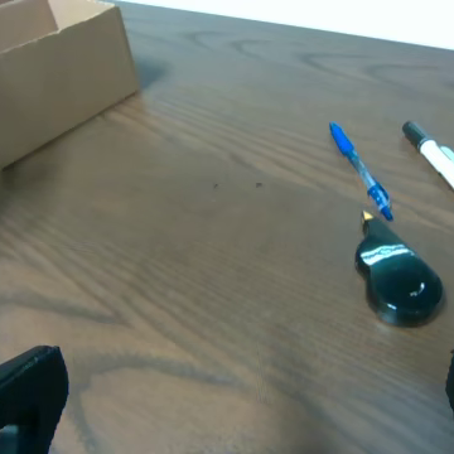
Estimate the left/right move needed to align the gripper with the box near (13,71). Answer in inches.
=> left 8.6 inches
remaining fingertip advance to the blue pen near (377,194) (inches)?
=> 9.4 inches
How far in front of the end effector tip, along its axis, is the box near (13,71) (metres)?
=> 0.319 metres
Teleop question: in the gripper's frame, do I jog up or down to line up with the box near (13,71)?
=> up
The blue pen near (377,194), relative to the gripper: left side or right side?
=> right
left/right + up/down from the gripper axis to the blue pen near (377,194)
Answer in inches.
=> right 3.9 inches, down 1.7 inches
